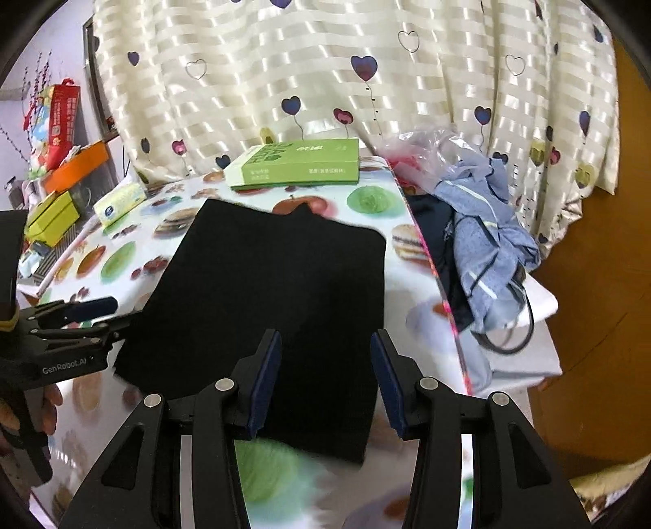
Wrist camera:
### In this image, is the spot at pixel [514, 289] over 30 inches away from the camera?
no

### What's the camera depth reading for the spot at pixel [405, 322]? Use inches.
~8.0 inches

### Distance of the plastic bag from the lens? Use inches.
~17.7 inches

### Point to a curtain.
[326, 73]

